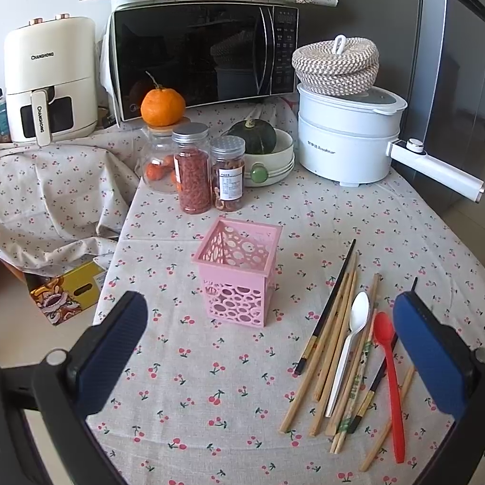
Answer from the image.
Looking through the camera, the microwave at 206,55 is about 57 centimetres away.
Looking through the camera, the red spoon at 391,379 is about 25 centimetres away.
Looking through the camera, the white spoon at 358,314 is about 33 centimetres away.
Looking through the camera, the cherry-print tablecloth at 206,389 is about 25 centimetres away.
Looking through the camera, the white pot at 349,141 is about 52 centimetres away.
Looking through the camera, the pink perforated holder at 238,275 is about 27 centimetres away.
